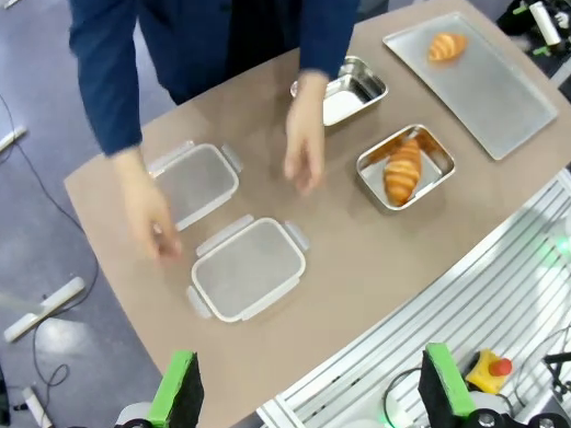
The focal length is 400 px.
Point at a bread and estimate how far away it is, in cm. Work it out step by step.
Pixel: (402, 171)
Edges: (384, 172), (421, 172)
Size in the image = 421 - 384 = 37 px
Real size ~ 7.2 cm
Depth = focal length * real size / size in the image = 400 * 7.2 / 37 = 77.8 cm
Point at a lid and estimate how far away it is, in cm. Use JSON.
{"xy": [197, 176], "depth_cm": 73.7}
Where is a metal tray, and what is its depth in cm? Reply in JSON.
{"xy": [500, 105], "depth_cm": 86.3}
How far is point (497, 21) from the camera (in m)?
2.225
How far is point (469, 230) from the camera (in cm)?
75.9
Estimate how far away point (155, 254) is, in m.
0.593
